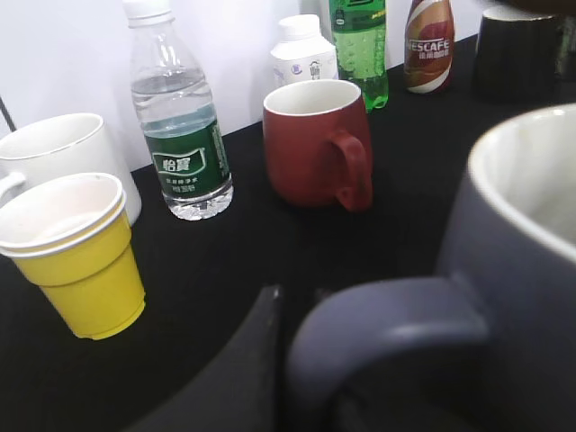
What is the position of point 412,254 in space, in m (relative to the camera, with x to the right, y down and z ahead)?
(0.082, 0.035, 0.291)

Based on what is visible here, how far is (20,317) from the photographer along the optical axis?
29.1 centimetres

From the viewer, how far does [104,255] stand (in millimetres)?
241

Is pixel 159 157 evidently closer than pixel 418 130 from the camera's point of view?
Yes

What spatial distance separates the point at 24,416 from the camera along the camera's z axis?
227 mm

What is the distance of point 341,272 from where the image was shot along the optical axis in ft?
0.938

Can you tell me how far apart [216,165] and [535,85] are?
34.2 cm

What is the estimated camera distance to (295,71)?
42.1 cm

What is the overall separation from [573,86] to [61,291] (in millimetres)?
526

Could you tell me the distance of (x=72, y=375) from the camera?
24.5 centimetres

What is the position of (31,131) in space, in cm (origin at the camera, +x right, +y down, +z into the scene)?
(-20.8, -5.6, 36.1)

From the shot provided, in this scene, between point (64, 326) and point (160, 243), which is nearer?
point (64, 326)

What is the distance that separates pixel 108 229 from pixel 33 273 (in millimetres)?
43

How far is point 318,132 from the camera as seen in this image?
1.044 ft

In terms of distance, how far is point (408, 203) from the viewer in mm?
342

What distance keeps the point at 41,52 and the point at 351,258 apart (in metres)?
0.310

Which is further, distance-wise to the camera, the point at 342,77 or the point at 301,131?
the point at 342,77

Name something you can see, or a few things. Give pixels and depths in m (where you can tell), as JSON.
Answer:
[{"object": "white mug", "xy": [54, 153], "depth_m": 0.313}, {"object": "dark red mug", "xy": [315, 144], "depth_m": 0.322}, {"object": "water bottle", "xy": [180, 135]}, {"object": "black mug", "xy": [522, 54], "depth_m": 0.448}]
